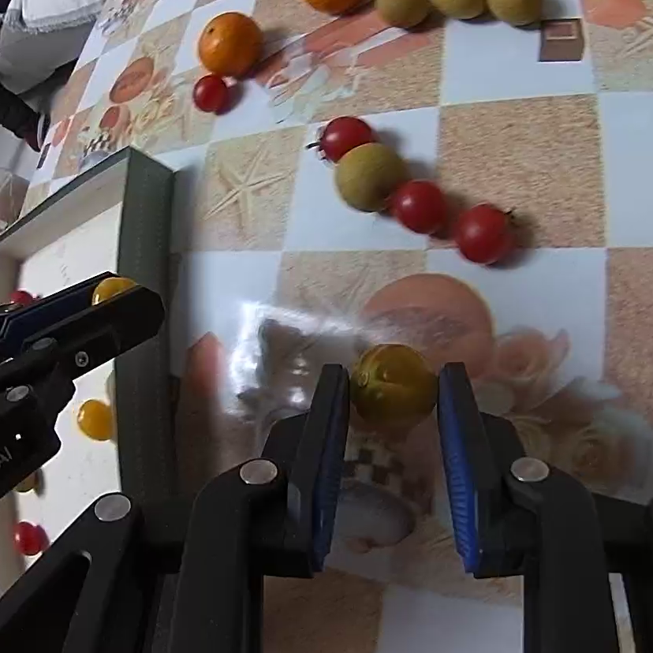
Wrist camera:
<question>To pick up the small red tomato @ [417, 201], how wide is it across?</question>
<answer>0.019 m</answer>
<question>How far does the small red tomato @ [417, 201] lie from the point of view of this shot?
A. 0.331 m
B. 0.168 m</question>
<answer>B</answer>
